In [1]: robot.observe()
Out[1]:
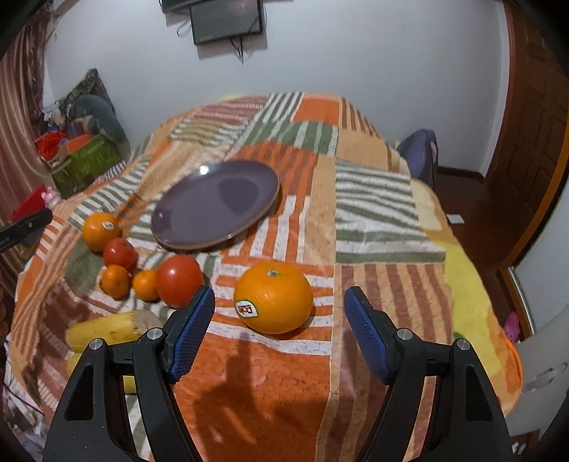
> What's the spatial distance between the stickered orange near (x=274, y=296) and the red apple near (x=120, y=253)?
20 centimeters
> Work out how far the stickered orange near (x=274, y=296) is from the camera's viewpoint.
15 centimeters
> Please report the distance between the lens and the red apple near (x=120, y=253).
22 centimeters
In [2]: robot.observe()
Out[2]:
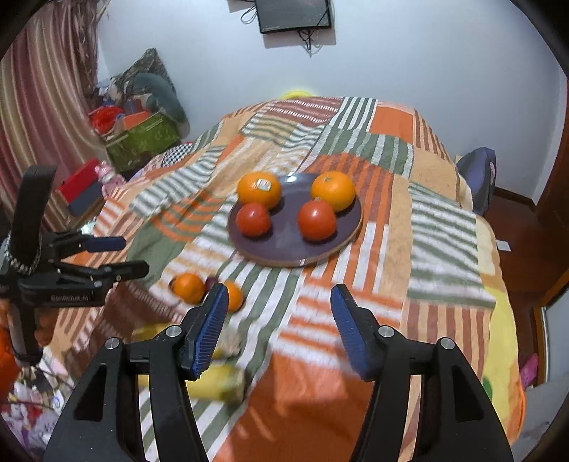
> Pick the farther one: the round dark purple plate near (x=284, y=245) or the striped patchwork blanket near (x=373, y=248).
The round dark purple plate
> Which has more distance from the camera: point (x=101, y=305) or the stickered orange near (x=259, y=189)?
The stickered orange near (x=259, y=189)
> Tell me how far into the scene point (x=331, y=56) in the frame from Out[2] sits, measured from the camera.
90 centimeters
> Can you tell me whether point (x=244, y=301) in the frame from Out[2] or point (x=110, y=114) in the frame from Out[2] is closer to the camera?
Point (x=244, y=301) in the frame from Out[2]
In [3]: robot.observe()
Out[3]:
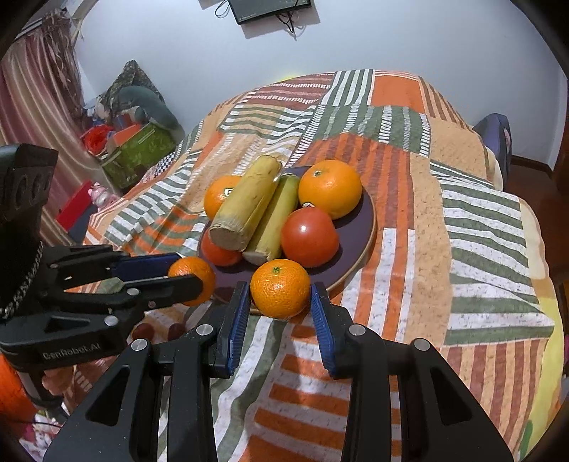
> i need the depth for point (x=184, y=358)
6 centimeters
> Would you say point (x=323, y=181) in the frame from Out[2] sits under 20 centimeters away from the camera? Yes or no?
No
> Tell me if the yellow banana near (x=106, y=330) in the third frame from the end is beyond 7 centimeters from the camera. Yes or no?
Yes
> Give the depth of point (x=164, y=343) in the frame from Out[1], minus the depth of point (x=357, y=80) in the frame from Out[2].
-90 centimeters
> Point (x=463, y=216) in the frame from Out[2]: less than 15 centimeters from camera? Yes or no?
No
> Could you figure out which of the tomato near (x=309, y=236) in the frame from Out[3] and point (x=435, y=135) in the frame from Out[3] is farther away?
Point (x=435, y=135) in the frame from Out[3]
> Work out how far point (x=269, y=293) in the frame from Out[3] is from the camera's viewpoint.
11 centimeters
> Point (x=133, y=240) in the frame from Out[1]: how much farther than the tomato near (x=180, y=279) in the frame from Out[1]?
10 centimeters
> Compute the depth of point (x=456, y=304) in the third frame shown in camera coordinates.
12 centimeters
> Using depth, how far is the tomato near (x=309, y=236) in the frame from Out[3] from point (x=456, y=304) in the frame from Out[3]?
13 centimeters
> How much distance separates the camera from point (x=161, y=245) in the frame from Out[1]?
26 centimeters
